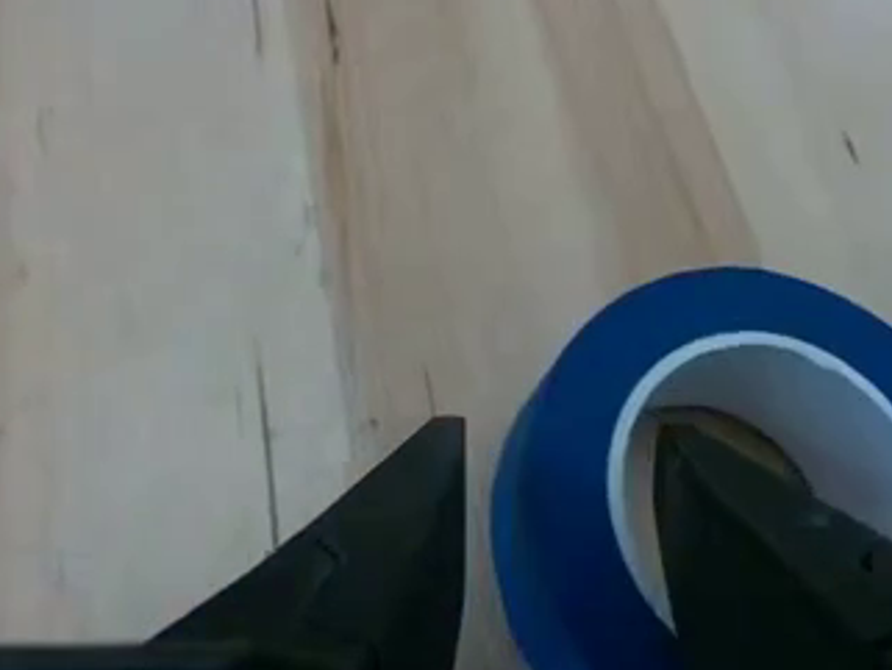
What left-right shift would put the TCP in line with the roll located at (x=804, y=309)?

Right by 32 mm.

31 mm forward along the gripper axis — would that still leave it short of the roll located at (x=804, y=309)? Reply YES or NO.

NO.

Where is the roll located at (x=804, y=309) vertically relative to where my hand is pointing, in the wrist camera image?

Up by 14 mm.

